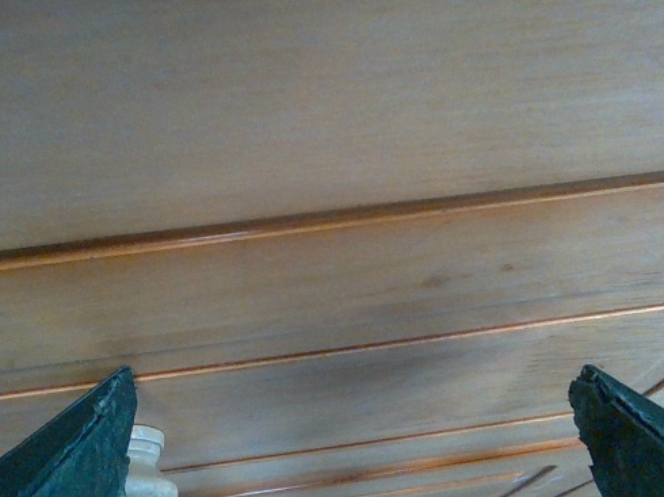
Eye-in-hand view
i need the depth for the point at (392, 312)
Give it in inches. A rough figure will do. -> Around 4 inches.
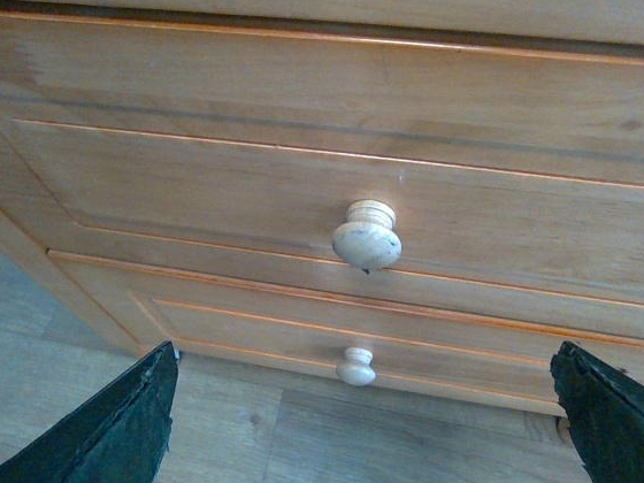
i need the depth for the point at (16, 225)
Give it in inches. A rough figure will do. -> Around 9 inches.
